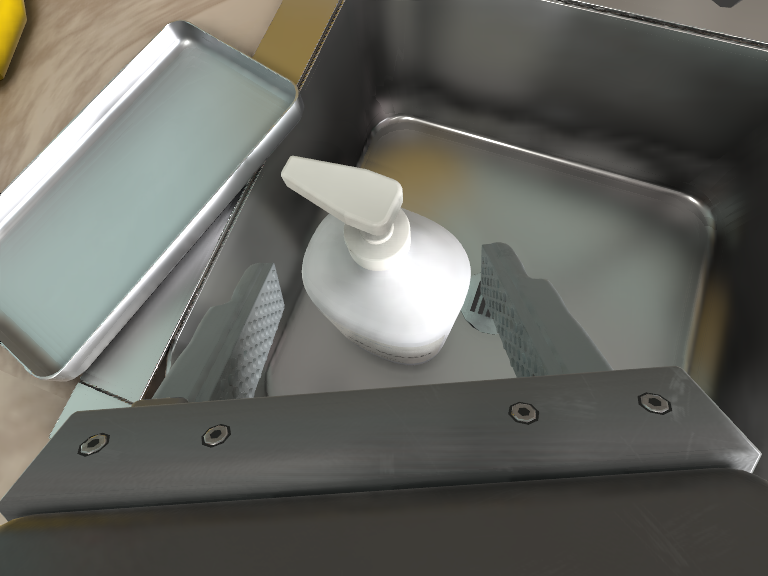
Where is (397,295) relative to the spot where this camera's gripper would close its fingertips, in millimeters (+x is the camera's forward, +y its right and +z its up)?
(62, 9, -8)

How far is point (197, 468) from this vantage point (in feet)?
0.216

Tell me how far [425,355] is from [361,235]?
140 millimetres

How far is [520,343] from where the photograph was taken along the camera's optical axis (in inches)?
4.54

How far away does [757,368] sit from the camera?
0.287 meters

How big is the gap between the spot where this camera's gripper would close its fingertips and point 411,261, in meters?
0.063

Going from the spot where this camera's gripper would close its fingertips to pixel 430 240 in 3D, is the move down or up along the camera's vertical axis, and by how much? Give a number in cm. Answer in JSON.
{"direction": "up", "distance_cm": 2.1}

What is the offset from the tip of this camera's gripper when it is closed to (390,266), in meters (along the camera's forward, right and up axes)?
(0.041, 0.005, 0.006)

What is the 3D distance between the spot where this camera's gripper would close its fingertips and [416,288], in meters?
0.066

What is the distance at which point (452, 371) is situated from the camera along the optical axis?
377 mm

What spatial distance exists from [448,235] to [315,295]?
8.4 cm

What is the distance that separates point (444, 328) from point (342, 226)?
0.081 metres

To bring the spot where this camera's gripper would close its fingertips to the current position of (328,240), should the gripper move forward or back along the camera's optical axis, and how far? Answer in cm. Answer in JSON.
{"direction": "forward", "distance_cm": 7.9}

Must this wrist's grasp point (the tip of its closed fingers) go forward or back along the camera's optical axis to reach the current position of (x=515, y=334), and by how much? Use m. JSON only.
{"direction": "back", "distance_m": 0.043}

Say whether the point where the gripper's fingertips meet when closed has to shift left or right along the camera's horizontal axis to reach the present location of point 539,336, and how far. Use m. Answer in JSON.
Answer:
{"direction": "right", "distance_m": 0.040}

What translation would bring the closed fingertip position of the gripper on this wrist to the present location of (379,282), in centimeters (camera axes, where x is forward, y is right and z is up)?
(5.8, -0.1, -0.2)

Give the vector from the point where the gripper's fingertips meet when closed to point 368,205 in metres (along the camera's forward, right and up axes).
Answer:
(0.002, -0.004, 0.027)

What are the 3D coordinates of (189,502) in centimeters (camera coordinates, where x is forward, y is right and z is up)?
(6.3, -2.8, -3.1)

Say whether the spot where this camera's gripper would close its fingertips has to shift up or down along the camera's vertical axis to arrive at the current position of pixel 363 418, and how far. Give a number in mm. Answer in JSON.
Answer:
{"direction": "down", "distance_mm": 26}

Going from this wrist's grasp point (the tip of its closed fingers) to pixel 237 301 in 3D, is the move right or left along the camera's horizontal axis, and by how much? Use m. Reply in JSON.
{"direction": "left", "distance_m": 0.044}
